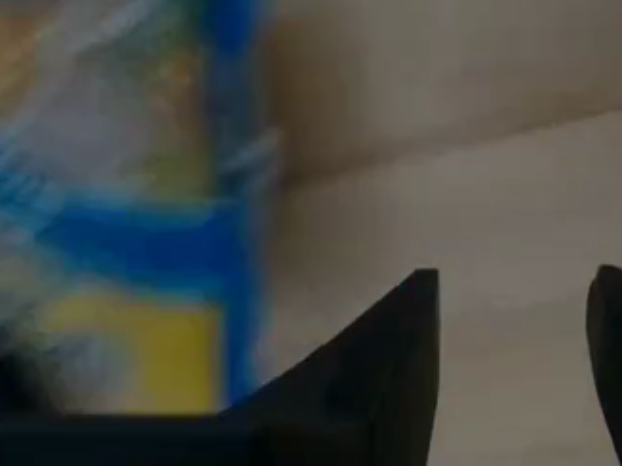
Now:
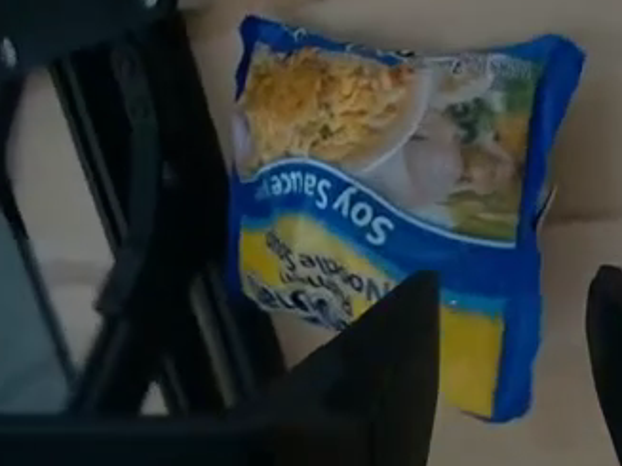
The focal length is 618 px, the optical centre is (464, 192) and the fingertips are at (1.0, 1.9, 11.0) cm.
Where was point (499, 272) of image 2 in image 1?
[197, 253]
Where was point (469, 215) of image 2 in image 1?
[143, 189]
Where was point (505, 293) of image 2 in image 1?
[212, 277]
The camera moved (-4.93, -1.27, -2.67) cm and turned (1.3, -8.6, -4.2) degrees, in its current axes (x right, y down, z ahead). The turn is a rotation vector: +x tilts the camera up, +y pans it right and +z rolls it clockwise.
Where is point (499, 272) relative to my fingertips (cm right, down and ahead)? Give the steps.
Match in image 1: (197, 253)
Lens distortion: small
Without the rotation = (197, 253) rotated by (-1.3, 8.6, 4.2) degrees = (297, 248)
Parallax in x = 297 - 499 = -202 px
Pixels from centre = 297 - 464 = -167 px
Depth = (focal length · move right - pixels from centre · move ahead) / parallax = (618 · (-4.93) - (-167) · (-2.67)) / (-202) = (-3046.74 - 445.89) / (-202) = -3492.63 / (-202) = 17.3 cm
Right of the camera = (x - centre x) · depth / focal length = (499 - 464) · 17.3 / 618 = 1.0 cm
Down from the camera = (y - centre y) · depth / focal length = (272 - 192) · 17.3 / 618 = 2.2 cm
From the fingertips = (right, down, depth) - fingertips = (1.0, 2.2, 17.3) - (1.0, 1.9, 11.0) = (0.0, 0.3, 6.3) cm
Between the fingers? no
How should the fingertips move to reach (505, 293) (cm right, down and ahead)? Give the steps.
Match in image 1: (212, 277)
Lens distortion: small
Without the rotation = (212, 277) rotated by (-1.3, 8.6, 4.2) degrees = (308, 272)
Parallax in x = 308 - 505 = -197 px
Pixels from centre = 308 - 464 = -156 px
Depth = (focal length · move right - pixels from centre · move ahead) / parallax = (618 · (-4.93) - (-156) · (-2.67)) / (-197) = (-3046.74 - 416.52) / (-197) = -3463.26 / (-197) = 17.6 cm
Right of the camera = (x - centre x) · depth / focal length = (505 - 464) · 17.6 / 618 = 1.2 cm
Down from the camera = (y - centre y) · depth / focal length = (293 - 192) · 17.6 / 618 = 2.9 cm
From the fingertips = (right, down, depth) - fingertips = (1.2, 2.9, 17.6) - (1.0, 1.9, 11.0) = (0.2, 1.0, 6.6) cm
Between the fingers? no
